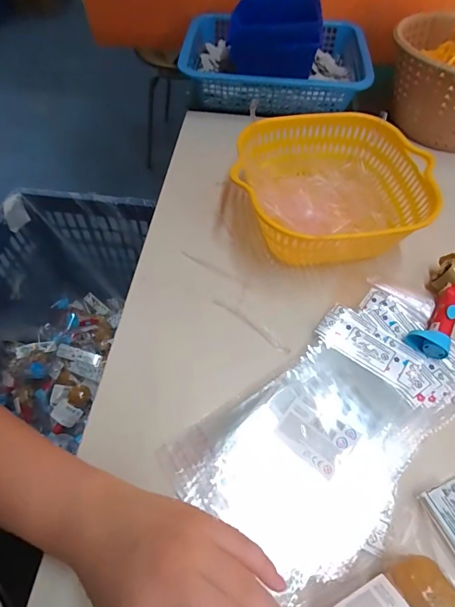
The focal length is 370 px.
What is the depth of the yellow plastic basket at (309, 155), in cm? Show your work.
Edges: (230, 180), (436, 180)
True span ≈ 23.4 cm
Apparent span = 436 - 230 = 206 px
Depth = focal length · true span / apparent span = 370 · 23.4 / 206 = 42.0 cm
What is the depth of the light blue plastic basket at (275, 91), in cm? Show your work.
Edges: (178, 60), (374, 73)
True span ≈ 31.7 cm
Apparent span = √((374 - 178)² + (73 - 60)²) = 196 px
Depth = focal length · true span / apparent span = 370 · 31.7 / 196 = 59.8 cm
